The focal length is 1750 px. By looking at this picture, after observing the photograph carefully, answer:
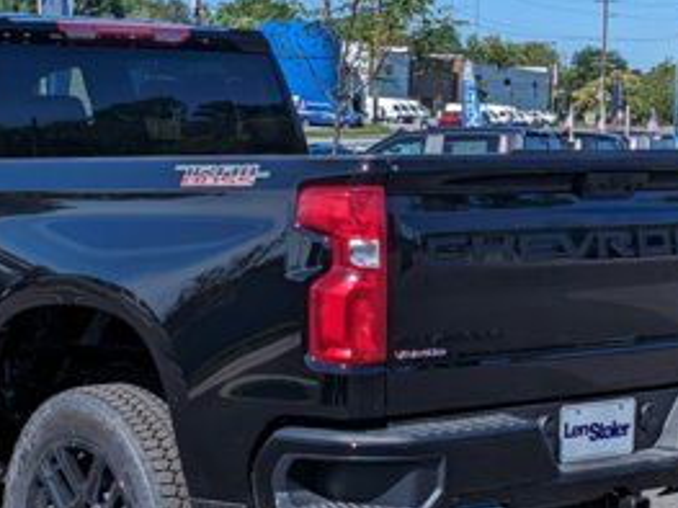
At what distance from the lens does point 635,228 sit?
527 cm

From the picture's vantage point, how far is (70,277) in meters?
5.20

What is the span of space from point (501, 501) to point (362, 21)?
1645cm

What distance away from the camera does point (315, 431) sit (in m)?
4.62

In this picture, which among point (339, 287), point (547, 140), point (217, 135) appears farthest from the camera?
point (547, 140)

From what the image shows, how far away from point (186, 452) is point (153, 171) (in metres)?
0.82

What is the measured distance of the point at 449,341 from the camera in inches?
188

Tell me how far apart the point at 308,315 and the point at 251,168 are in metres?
0.47

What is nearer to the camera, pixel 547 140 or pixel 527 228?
pixel 527 228

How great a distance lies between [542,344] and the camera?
5011 millimetres

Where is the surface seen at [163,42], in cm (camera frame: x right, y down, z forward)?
(-68, -82, 671)

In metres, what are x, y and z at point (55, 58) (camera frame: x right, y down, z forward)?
(-1.04, -0.72, 6.37)

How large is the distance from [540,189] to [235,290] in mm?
915

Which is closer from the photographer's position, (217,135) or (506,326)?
(506,326)

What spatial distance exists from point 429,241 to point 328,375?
0.46 meters

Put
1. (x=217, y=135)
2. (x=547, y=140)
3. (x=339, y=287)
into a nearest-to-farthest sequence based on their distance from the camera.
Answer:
(x=339, y=287)
(x=217, y=135)
(x=547, y=140)

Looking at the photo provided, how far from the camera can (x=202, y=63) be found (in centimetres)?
681

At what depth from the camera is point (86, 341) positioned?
553 cm

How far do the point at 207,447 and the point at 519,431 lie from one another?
2.83ft

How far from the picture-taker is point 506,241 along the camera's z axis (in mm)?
4902

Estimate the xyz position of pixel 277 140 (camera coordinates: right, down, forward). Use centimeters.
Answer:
(-25, -45, 697)

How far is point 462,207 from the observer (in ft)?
15.7

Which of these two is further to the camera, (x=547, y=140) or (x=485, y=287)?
(x=547, y=140)
